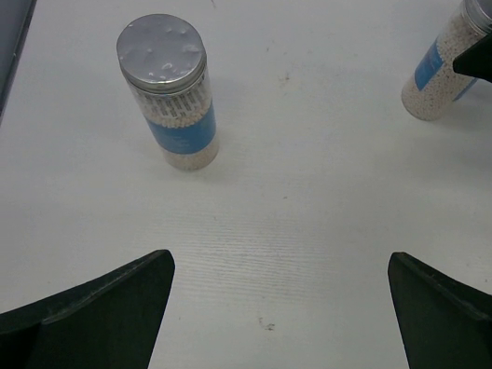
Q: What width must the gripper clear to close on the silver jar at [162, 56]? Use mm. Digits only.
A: 56
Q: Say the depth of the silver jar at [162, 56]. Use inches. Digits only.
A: 9.4
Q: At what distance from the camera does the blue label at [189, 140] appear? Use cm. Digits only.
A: 31.2
